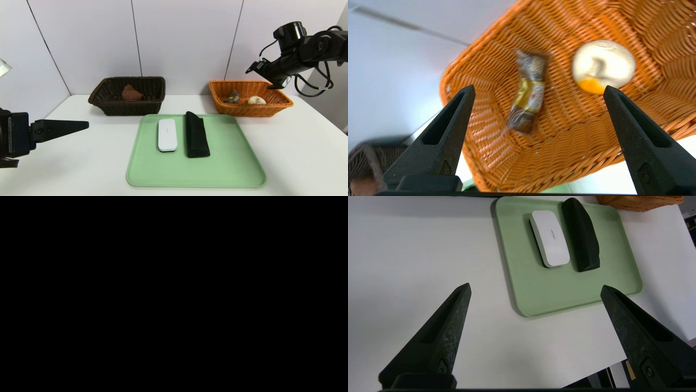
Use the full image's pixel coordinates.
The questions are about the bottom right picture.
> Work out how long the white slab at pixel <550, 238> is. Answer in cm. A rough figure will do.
13 centimetres
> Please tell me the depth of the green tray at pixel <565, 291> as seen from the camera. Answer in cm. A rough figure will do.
39 centimetres
